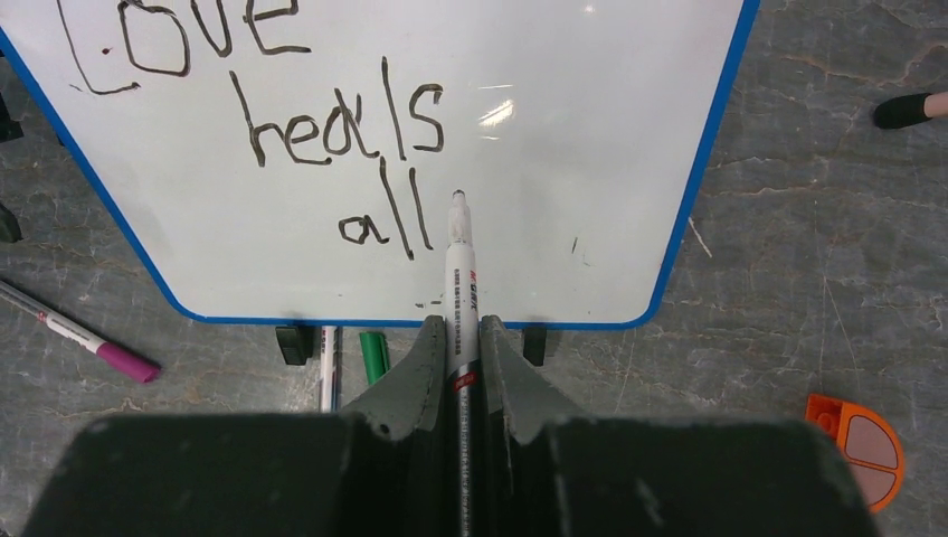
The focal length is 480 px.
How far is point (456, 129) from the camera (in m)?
0.212
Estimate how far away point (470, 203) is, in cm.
23.8
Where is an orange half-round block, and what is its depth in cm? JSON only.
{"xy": [854, 425], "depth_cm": 27.4}
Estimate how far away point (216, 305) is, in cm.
29.5
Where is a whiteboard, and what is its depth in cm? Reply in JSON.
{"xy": [541, 103], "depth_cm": 20.3}
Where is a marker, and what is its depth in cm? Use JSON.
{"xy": [123, 360], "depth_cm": 32.0}
